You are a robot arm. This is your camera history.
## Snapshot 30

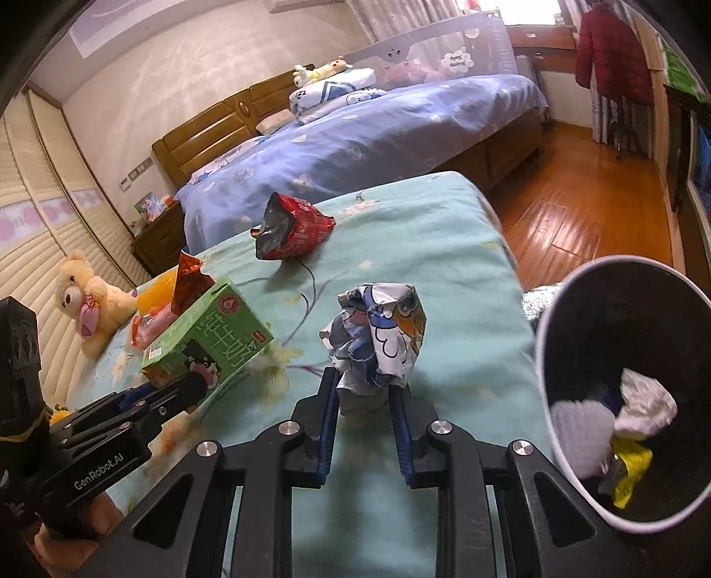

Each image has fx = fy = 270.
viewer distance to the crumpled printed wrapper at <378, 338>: 3.7 inches
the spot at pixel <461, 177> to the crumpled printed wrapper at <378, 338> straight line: 9.4 inches
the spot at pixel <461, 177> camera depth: 10.0 inches
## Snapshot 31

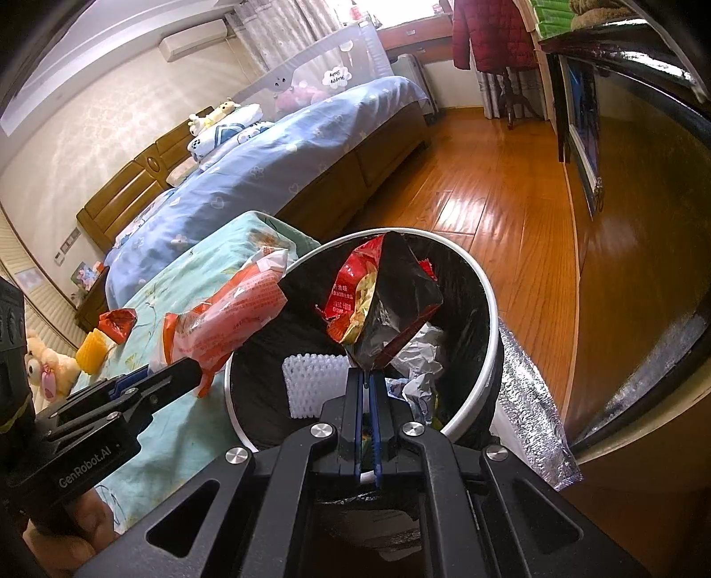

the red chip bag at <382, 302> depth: 4.2 inches
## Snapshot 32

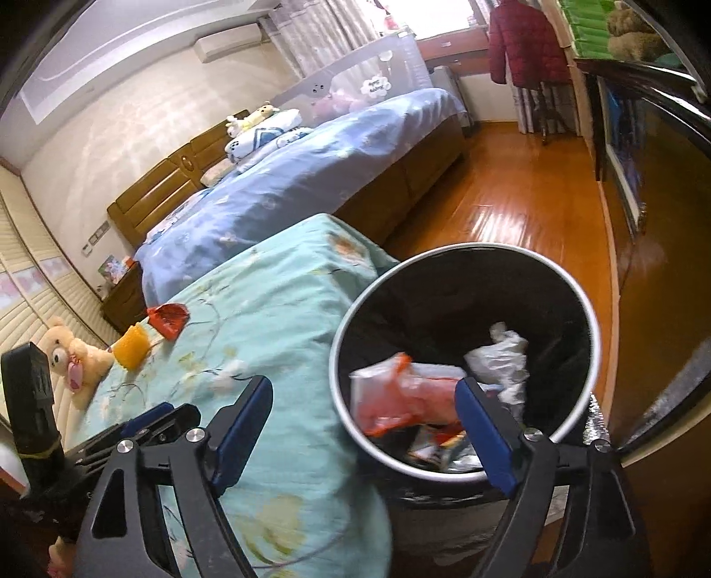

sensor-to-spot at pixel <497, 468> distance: 2.6 inches
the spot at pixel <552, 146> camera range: 46.1 inches
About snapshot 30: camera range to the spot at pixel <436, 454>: 2.8 inches
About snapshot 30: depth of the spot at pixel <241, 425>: 5.8 inches
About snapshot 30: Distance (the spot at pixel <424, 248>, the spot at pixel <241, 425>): 6.8 inches
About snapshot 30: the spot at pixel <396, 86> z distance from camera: 59.7 inches
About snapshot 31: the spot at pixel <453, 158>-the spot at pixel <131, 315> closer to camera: the spot at pixel <131, 315>
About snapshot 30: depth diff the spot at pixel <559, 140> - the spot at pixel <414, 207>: 36.4 inches
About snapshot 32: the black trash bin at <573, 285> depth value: 5.9 inches
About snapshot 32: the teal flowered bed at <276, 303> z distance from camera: 10.0 inches
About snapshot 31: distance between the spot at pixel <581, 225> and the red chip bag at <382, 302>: 23.9 inches
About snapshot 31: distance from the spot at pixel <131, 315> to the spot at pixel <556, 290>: 35.4 inches
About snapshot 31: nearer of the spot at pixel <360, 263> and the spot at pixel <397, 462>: the spot at pixel <397, 462>
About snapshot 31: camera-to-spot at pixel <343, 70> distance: 49.1 inches
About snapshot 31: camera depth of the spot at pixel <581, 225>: 17.2 inches
